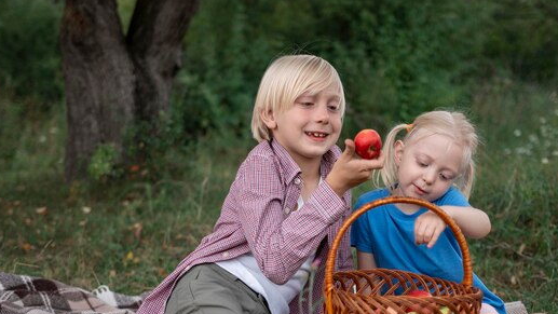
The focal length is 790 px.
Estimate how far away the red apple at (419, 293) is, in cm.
297.3
